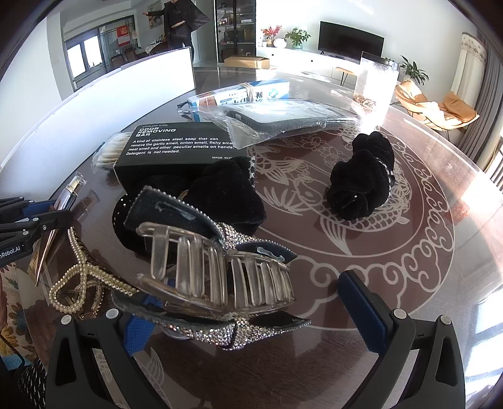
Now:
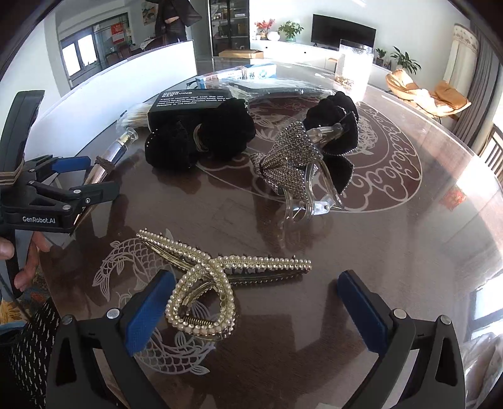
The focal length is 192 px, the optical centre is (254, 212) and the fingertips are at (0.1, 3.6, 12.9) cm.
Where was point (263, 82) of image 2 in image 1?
[274, 109]
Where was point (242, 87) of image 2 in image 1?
[247, 119]
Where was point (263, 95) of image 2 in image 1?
[275, 135]
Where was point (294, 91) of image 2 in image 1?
[315, 125]
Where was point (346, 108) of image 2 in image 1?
[387, 162]
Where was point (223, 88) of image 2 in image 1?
[219, 124]
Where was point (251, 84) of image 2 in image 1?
[259, 115]
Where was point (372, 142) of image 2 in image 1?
[407, 200]
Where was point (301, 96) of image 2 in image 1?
[323, 129]
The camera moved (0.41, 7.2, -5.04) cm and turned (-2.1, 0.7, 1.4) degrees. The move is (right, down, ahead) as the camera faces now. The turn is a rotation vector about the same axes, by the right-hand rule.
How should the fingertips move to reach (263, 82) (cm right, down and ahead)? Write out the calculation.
In image 1: (274, 109)
Lens distortion: too large to triangulate
Depth by eye ≈ 24.9 cm
Right of the camera ≈ 1.5 cm
Down from the camera ≈ -20.2 cm
Offset = (right, down, depth) - fingertips = (1.5, -20.2, 24.9) - (0.1, 3.6, 12.9) = (1.4, -23.8, 12.0) cm
Is that point where the fingertips would close? no
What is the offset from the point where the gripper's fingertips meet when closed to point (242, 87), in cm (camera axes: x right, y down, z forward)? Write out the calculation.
In image 1: (247, 119)
Lens distortion: too large to triangulate
Depth by eye ≈ 22.3 cm
Right of the camera ≈ -1.6 cm
Down from the camera ≈ -17.2 cm
Offset = (right, down, depth) - fingertips = (-1.6, -17.2, 22.3) - (0.1, 3.6, 12.9) = (-1.7, -20.8, 9.4) cm
Is that point where the fingertips would close? no
